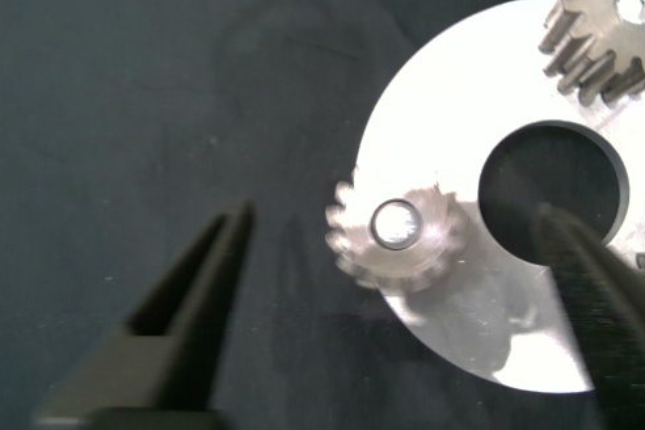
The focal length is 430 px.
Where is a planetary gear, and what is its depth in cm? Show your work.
Location: (395, 239)
Endpoints: (393, 292), (397, 193)
Span in the image = sqrt((397 - 393)**2 + (292 - 193)**2) = 99 px
Physical span ~ 3.2 cm
Depth = focal length * physical span / span in the image = 430 * 3.2 / 99 = 13.9 cm
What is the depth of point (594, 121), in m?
0.147
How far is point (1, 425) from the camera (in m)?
0.181
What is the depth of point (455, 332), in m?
0.156
